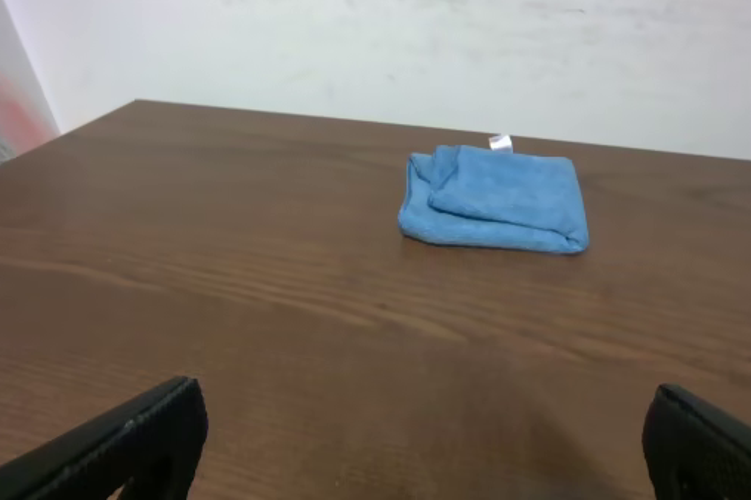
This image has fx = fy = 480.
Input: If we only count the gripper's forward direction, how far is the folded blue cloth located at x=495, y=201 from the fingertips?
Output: 12.4 in or so.
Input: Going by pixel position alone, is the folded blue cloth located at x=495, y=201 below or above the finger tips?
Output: In the shot, the folded blue cloth located at x=495, y=201 is above the finger tips.
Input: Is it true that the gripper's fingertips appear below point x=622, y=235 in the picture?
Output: Yes.
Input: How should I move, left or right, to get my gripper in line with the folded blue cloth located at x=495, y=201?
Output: Right, no doubt.
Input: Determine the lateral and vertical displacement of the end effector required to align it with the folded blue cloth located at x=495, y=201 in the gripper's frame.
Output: The gripper should go 2.5 in to the right and 3.3 in down.
